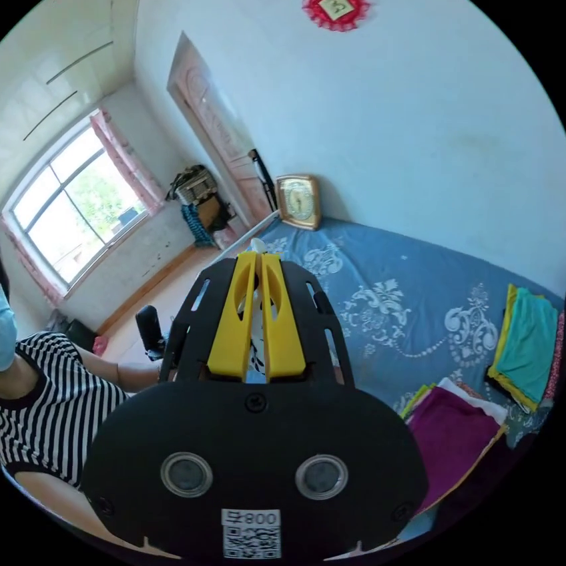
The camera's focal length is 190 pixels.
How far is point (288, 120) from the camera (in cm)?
93.3
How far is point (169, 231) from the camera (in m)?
3.311
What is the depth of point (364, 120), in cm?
60.9
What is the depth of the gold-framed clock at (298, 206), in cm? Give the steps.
Physical span ≈ 38.8 cm
Edge pixels: (295, 174), (301, 228)
Apparent span = √((301 − 295)² + (228 − 174)²) = 54 px
Depth = focal length × physical span / apparent span = 190 × 38.8 / 54 = 136.5 cm
